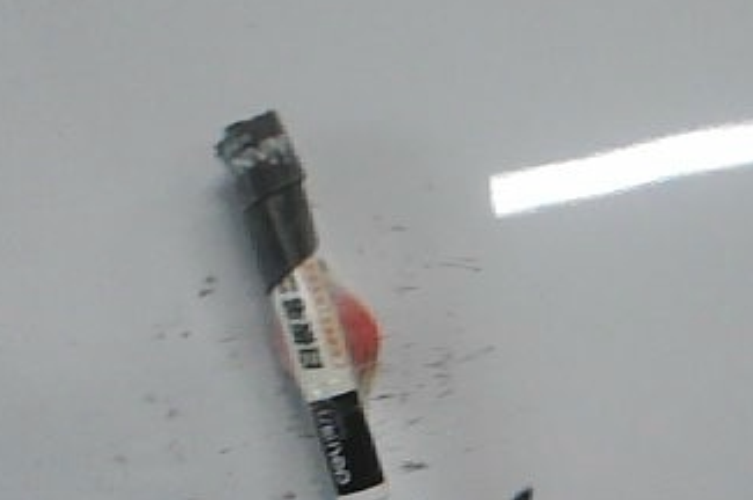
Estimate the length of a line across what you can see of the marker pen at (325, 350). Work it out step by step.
Actual size ≈ 1.6 cm
Edge pixels: (291, 362), (346, 343)
Size in pixels = √((346 − 291)² + (362 − 343)²) = 58 px
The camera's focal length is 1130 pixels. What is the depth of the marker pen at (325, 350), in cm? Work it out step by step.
Distance from the camera = focal length × actual size / size in pixels = 1130 × 1.6 / 58 = 31.2 cm
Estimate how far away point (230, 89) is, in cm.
33.5
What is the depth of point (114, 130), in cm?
33.4
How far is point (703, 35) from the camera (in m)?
0.342
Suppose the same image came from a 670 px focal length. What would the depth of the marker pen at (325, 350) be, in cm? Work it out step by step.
Distance from the camera = focal length × actual size / size in pixels = 670 × 1.6 / 58 = 18.5 cm
